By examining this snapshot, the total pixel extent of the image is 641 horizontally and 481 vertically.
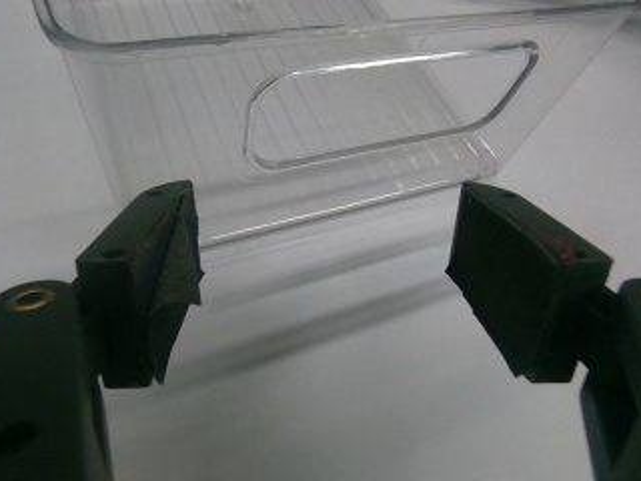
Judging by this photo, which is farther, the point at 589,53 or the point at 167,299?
the point at 589,53

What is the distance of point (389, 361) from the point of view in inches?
5.59

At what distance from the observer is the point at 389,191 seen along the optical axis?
0.17 m

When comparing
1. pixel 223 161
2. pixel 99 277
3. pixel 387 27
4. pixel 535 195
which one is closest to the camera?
pixel 99 277

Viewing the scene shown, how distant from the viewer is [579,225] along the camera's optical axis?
0.19m

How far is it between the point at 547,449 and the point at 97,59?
161mm

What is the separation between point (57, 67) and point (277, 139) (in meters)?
0.10

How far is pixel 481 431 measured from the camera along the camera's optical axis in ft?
0.45

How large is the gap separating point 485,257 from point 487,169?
0.351 ft

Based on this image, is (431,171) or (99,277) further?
(431,171)

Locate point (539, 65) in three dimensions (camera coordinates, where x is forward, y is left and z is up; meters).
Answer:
(0.132, -0.066, 0.053)

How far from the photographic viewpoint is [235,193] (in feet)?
0.52

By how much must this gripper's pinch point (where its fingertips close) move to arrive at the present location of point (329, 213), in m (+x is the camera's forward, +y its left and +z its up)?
(0.057, -0.002, 0.006)

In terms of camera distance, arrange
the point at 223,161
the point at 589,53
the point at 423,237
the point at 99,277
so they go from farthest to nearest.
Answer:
the point at 423,237 → the point at 589,53 → the point at 223,161 → the point at 99,277

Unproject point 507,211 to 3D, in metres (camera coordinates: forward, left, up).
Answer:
(0.093, -0.040, 0.006)

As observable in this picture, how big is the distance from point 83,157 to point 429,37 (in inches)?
4.92

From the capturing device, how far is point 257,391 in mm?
129

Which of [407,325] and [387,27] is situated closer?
[387,27]

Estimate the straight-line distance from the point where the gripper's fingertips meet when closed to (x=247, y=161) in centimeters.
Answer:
2.7

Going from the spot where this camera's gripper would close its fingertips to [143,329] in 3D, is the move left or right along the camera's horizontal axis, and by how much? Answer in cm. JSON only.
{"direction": "left", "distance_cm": 3.1}

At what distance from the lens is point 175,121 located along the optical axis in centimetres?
9.3

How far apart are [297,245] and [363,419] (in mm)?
62

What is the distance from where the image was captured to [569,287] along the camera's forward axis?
0.08 metres

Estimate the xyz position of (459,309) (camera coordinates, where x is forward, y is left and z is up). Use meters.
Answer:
(0.157, -0.050, -0.025)

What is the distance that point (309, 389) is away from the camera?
13.2 centimetres

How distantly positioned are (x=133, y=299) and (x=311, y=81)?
15.6cm

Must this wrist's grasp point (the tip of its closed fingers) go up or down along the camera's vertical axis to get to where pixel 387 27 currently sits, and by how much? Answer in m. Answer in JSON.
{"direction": "up", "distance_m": 0.041}
